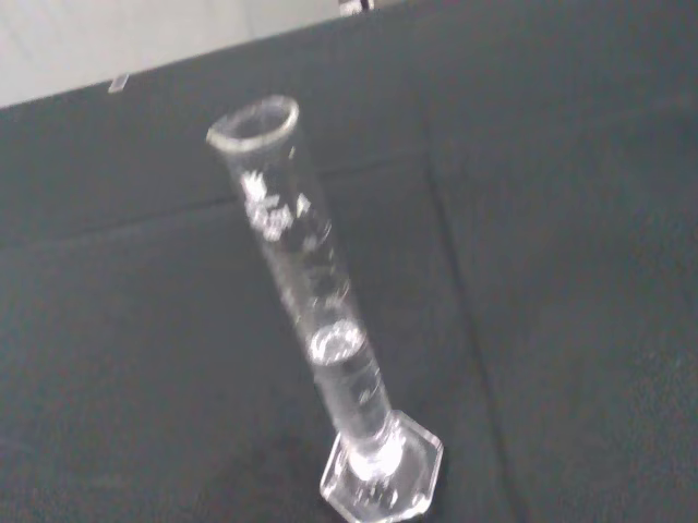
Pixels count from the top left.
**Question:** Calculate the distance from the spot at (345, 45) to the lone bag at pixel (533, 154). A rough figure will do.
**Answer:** I can't see the lone bag here.

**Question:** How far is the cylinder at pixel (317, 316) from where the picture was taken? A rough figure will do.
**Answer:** Depth: 0.26 meters.

